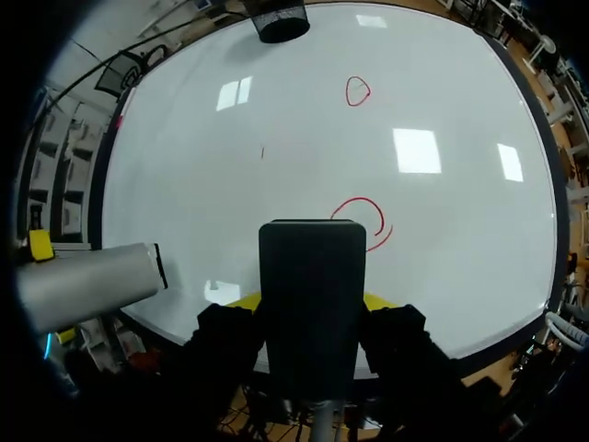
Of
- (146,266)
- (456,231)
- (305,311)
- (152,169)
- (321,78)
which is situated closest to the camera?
(305,311)

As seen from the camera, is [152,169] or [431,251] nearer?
[431,251]

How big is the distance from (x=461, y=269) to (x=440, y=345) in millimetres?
88

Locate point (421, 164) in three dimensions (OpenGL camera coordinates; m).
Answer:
(0.108, 0.054, -0.157)

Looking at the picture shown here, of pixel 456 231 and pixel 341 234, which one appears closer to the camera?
pixel 341 234

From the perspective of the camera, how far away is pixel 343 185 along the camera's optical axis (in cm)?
16.9

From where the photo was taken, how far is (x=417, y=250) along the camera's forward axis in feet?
0.505

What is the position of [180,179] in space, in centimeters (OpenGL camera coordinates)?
(-15.9, 5.3, -20.1)

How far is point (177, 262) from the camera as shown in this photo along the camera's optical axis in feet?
0.643

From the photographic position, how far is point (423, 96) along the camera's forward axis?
0.516 feet

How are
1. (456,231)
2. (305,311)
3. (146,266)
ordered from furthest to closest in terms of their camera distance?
1. (456,231)
2. (146,266)
3. (305,311)

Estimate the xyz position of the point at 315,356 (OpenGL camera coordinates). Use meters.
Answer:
(0.004, -0.070, -0.083)

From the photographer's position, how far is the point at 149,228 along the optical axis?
0.684ft

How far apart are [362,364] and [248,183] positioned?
220mm

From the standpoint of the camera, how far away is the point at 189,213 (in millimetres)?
195

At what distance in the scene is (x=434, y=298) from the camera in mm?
147

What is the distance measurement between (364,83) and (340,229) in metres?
0.185

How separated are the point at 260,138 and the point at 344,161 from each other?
0.090 m

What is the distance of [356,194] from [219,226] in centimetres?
13.9

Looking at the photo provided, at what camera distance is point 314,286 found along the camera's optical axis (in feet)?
0.277

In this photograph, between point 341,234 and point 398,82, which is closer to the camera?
point 341,234

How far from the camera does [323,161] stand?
173 millimetres

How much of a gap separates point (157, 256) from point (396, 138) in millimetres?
253
